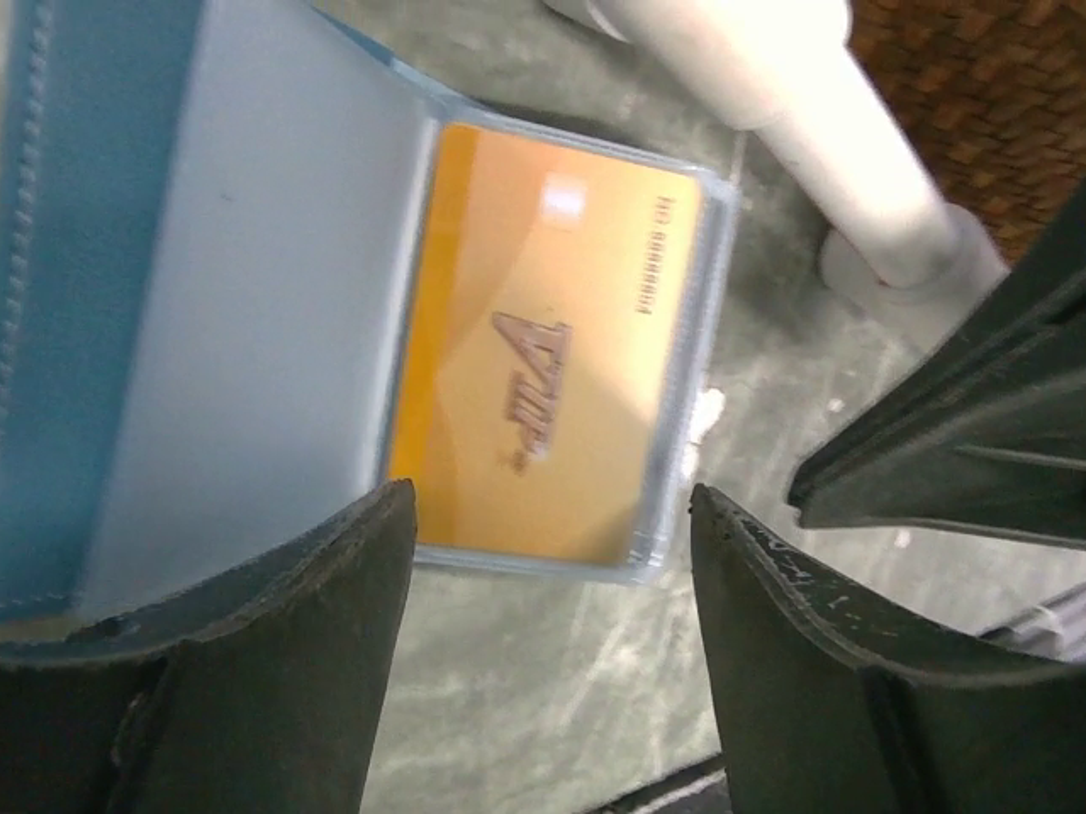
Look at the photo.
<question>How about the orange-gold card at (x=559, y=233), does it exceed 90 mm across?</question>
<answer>No.</answer>
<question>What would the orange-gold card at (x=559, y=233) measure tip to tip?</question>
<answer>86 mm.</answer>
